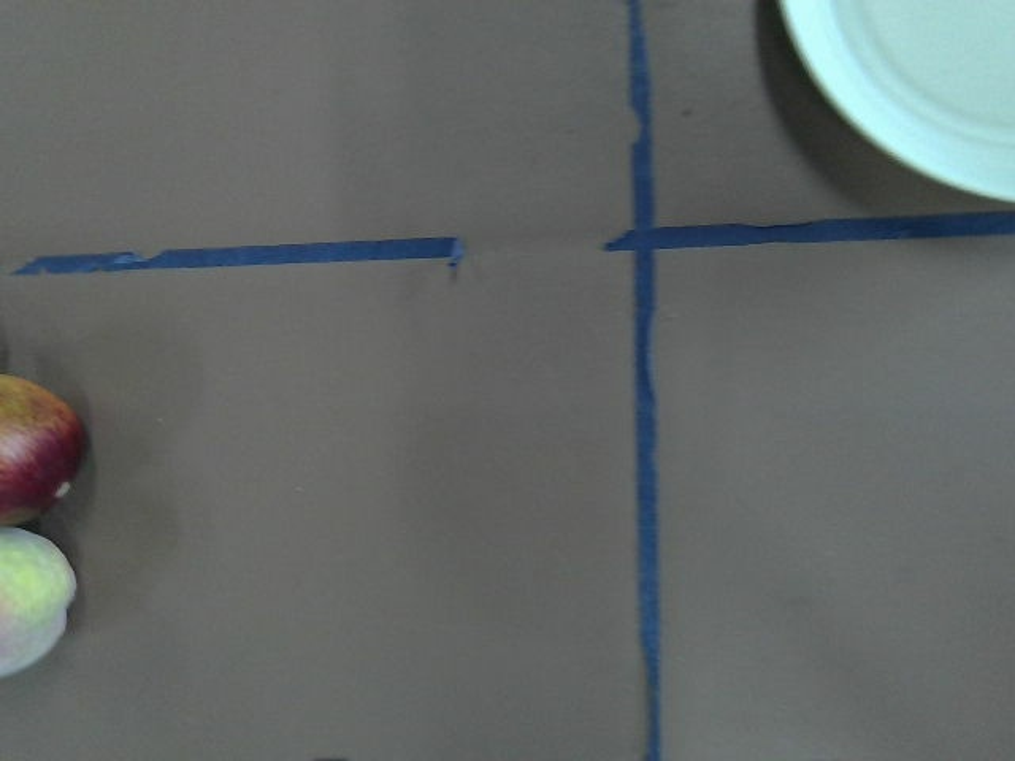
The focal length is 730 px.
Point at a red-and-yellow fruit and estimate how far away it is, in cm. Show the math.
Location: (40, 428)
Endpoints: (42, 389), (42, 512)
Size in pixels = 512 - 389 = 123 px
True size: about 6.6 cm
Distance from the camera = focal length * true size / size in pixels = 730 * 6.6 / 123 = 39.2 cm
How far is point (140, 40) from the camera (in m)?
0.397
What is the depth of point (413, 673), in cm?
38.6
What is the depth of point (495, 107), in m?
0.361
